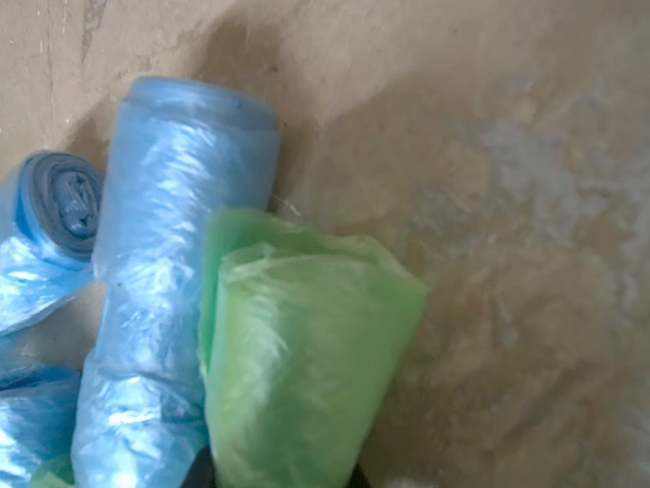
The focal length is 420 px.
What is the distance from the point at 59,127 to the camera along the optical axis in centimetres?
15.0

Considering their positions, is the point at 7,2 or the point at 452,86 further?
the point at 7,2

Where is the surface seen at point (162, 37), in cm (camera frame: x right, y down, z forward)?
(-5.2, -6.1, 12.7)

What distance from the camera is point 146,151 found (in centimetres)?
8.9

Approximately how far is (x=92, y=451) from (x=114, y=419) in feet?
0.038

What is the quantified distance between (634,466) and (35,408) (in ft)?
0.495

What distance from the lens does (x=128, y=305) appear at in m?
0.094

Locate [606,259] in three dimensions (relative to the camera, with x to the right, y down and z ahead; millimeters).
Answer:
(51, 2, 86)

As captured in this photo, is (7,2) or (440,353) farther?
(7,2)

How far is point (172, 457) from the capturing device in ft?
0.308

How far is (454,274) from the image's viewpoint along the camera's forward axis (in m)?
0.097

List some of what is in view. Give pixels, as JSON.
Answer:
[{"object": "green roll", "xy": [295, 321]}]

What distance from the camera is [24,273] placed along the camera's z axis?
0.370 feet

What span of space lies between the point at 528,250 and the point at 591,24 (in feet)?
0.134

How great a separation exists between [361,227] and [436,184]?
0.019m

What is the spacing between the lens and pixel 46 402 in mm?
125

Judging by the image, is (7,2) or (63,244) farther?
(7,2)

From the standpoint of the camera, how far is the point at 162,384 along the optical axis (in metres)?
0.093
